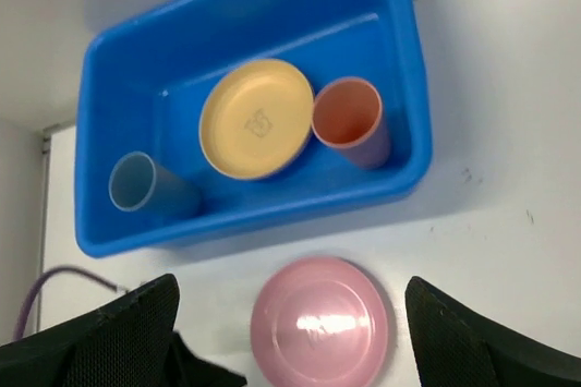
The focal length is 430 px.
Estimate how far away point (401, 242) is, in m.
0.580
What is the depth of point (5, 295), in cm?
82.9
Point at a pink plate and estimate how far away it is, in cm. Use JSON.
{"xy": [321, 315], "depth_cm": 59.9}
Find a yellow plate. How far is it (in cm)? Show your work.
Location: (257, 112)
Edges: (256, 61), (256, 178)
Size in the image = 178 - 61 = 117 px
Actual size ≈ 19.4 cm
Depth = focal length · actual size / size in the image = 430 · 19.4 / 117 = 71.3 cm
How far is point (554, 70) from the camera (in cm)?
54.7
